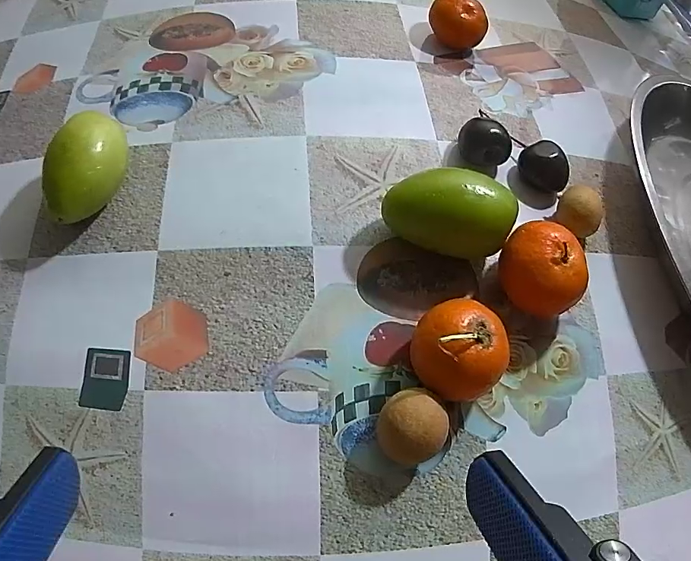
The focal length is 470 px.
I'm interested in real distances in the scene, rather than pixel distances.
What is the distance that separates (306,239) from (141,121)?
114 mm

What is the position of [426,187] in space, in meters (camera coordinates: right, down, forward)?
(0.033, -0.037, 0.181)

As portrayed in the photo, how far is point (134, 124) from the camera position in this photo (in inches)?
8.58

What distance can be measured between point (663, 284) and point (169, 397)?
9.99 inches

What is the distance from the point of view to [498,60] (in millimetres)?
267

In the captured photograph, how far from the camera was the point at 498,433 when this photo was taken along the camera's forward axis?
6.89 inches

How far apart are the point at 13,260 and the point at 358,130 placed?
0.596 feet

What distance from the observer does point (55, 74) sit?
0.230m

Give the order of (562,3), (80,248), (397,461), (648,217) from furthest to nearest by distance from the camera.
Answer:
1. (562,3)
2. (648,217)
3. (80,248)
4. (397,461)

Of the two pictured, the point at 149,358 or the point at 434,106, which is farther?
the point at 434,106

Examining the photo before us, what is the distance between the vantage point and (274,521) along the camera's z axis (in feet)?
0.496

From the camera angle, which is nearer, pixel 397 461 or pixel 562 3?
pixel 397 461

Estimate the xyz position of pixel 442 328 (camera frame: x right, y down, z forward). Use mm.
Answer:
(34, 16, 159)

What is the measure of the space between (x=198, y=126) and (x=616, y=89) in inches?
11.15

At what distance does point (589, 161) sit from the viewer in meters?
0.242

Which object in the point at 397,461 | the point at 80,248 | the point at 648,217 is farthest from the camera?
the point at 648,217

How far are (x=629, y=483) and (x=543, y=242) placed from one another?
11.7 centimetres

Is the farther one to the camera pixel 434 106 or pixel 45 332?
pixel 434 106

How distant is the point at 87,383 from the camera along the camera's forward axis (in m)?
0.162

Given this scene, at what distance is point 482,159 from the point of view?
21.7 cm

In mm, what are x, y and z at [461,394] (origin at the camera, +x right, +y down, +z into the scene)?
(42, 39, 159)

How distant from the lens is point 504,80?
25.9cm

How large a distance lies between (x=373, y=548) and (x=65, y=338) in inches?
5.91
